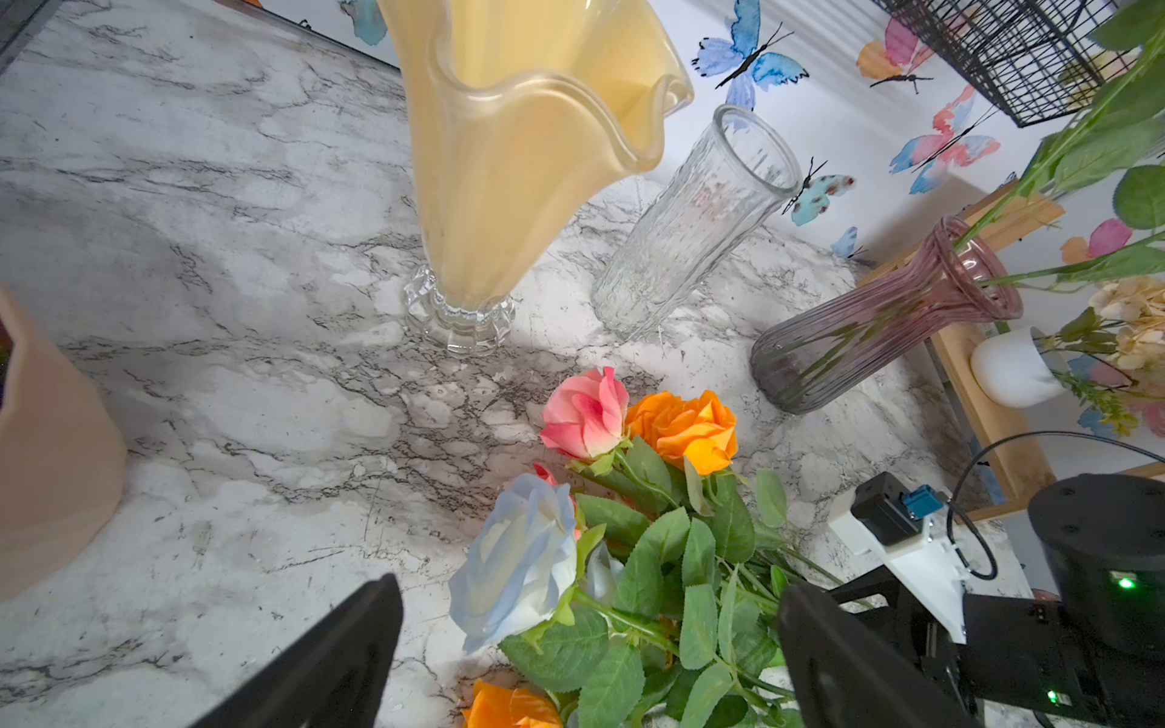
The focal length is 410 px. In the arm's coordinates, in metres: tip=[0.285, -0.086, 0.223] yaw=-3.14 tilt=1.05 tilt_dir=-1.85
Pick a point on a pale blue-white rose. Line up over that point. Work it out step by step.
Pale blue-white rose: pixel (519, 569)
Going straight down, the gripper lands at: (482, 610)
Offset right in the image ≈ 0.011 m
Offset up in the image ≈ 0.014 m
Image right, in the arm's axes = (cos(yaw), sin(yaw)) = (cos(-3.14), sin(-3.14)) = (-1.000, -0.002)
Image up, in the arm's axes = (-sin(yaw), cos(yaw)) = (0.002, -1.000)
Move = offset right * image right + offset up * image up = 0.011 * (-1.000, -0.002) + 0.014 * (0.002, -1.000) = (-0.011, -0.014) m
Goal = tip + move = (0.285, -0.086) + (-0.011, -0.014) = (0.274, -0.100) m
Distance to move = sqrt((-0.011)^2 + (-0.014)^2) = 0.018 m
Lined up to begin with (within 0.02 m)? 0.018 < 0.02, so yes
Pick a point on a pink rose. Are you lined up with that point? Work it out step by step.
Pink rose: pixel (584, 413)
Going straight down, the gripper lands at: (482, 610)
Offset right in the image ≈ 0.054 m
Offset up in the image ≈ 0.103 m
Image right, in the arm's axes = (cos(yaw), sin(yaw)) = (cos(-3.14), sin(-3.14)) = (-1.000, -0.002)
Image up, in the arm's axes = (-sin(yaw), cos(yaw)) = (0.002, -1.000)
Move = offset right * image right + offset up * image up = 0.054 * (-1.000, -0.002) + 0.103 * (0.002, -1.000) = (-0.054, -0.103) m
Goal = tip + move = (0.285, -0.086) + (-0.054, -0.103) = (0.231, -0.189) m
Distance to move = sqrt((-0.054)^2 + (-0.103)^2) = 0.116 m
Lined up (within 0.02 m)? 0.116 >= 0.02, so no
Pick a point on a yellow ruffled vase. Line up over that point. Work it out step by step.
Yellow ruffled vase: pixel (543, 87)
Going straight down, the gripper lands at: (482, 610)
Offset right in the image ≈ -0.027 m, ignoring height (the point only appears right of the landing spot because of the viewpoint)
Offset up in the image ≈ 0.148 m
Image right, in the arm's axes = (cos(yaw), sin(yaw)) = (cos(-3.14), sin(-3.14)) = (-1.000, -0.002)
Image up, in the arm's axes = (-sin(yaw), cos(yaw)) = (0.002, -1.000)
Move = offset right * image right + offset up * image up = -0.027 * (-1.000, -0.002) + 0.148 * (0.002, -1.000) = (0.027, -0.148) m
Goal = tip + move = (0.285, -0.086) + (0.027, -0.148) = (0.312, -0.234) m
Distance to move = sqrt(0.027^2 + (-0.148)^2) = 0.150 m
Lined up to begin with (within 0.02 m)? 0.150 >= 0.02, so no
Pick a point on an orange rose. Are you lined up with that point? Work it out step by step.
Orange rose: pixel (689, 431)
Going straight down, the gripper lands at: (482, 610)
Offset right in the image ≈ 0.132 m
Offset up in the image ≈ 0.103 m
Image right, in the arm's axes = (cos(yaw), sin(yaw)) = (cos(-3.14), sin(-3.14)) = (-1.000, -0.002)
Image up, in the arm's axes = (-sin(yaw), cos(yaw)) = (0.002, -1.000)
Move = offset right * image right + offset up * image up = 0.132 * (-1.000, -0.002) + 0.103 * (0.002, -1.000) = (-0.132, -0.103) m
Goal = tip + move = (0.285, -0.086) + (-0.132, -0.103) = (0.153, -0.189) m
Distance to move = sqrt((-0.132)^2 + (-0.103)^2) = 0.167 m
Lined up (within 0.02 m)? 0.167 >= 0.02, so no
